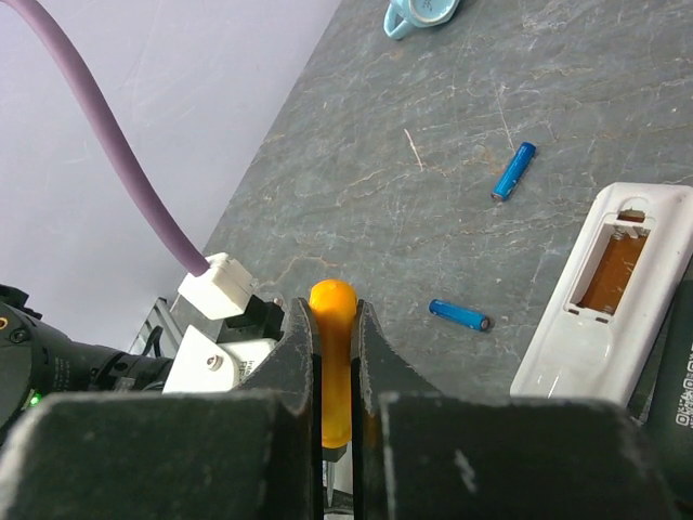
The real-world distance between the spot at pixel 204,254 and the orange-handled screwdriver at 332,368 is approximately 57.4 cm.
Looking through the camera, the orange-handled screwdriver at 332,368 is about 13.4 cm away.
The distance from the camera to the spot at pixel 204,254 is 66.4 cm.
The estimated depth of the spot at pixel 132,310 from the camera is 71.0 cm.
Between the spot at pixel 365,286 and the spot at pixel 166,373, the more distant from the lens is the spot at pixel 365,286.
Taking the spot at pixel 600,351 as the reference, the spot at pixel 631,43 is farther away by 7.9 cm.
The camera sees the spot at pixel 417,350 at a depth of 29.3 cm.
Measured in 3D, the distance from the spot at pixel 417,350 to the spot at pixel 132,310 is 58.4 cm.
